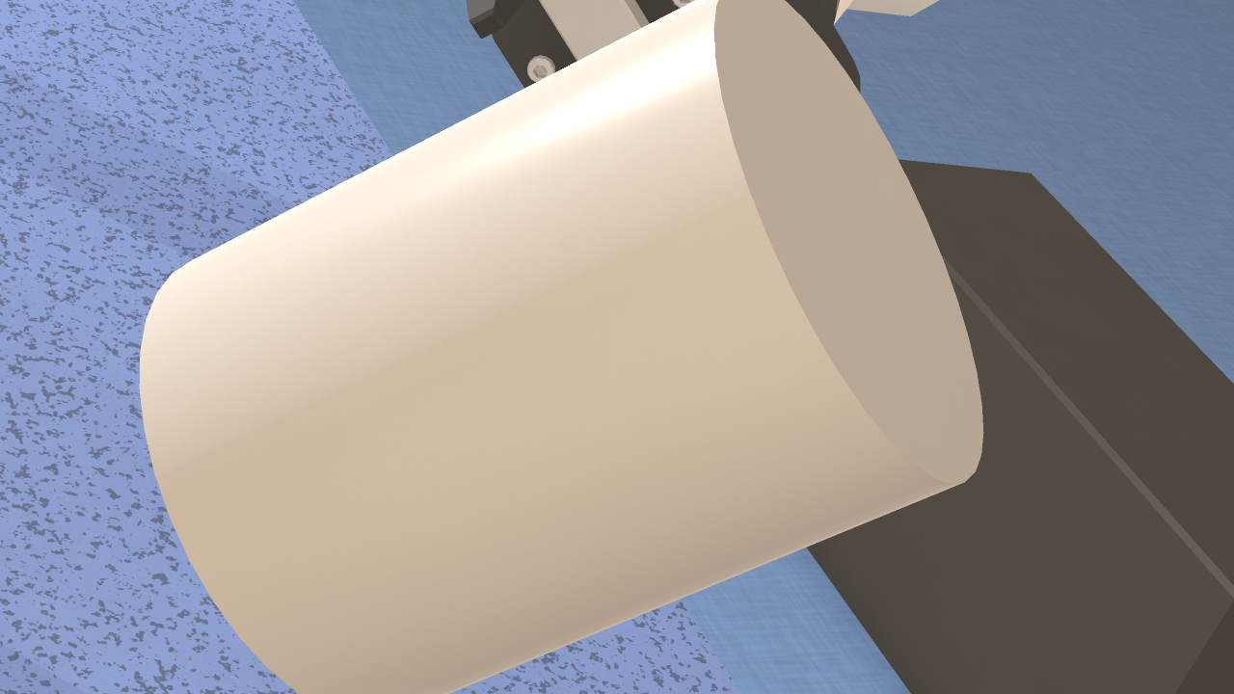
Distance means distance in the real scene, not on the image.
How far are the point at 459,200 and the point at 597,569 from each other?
2.10 inches

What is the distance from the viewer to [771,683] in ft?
6.00

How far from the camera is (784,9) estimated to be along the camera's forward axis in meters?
0.35

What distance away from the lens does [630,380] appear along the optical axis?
31.5cm

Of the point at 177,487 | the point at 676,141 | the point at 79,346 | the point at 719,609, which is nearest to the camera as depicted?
the point at 676,141

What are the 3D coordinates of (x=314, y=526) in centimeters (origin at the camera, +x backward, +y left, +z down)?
(-33.4, 4.1, 2.5)

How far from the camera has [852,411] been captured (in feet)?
1.02

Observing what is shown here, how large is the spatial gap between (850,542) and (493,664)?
1.61 m

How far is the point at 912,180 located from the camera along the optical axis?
1970 mm

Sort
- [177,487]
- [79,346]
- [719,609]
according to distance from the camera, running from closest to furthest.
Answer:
[177,487]
[79,346]
[719,609]

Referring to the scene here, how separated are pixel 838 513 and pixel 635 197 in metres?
0.05

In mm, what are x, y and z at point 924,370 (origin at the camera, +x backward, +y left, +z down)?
(-341, -43, 3)

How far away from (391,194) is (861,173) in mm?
68

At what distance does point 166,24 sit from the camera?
0.64m

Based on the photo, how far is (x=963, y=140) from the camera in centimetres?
284.4

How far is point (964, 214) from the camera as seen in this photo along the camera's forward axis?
76.88 inches

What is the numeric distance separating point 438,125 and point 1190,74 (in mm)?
1351

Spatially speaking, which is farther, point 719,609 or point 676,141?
point 719,609

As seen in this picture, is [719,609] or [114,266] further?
[719,609]

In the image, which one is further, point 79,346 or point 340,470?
point 79,346

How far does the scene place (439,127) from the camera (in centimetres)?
238.4

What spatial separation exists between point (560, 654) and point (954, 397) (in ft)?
0.49

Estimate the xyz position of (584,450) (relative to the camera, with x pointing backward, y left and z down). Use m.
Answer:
(-0.320, 0.004, 0.014)
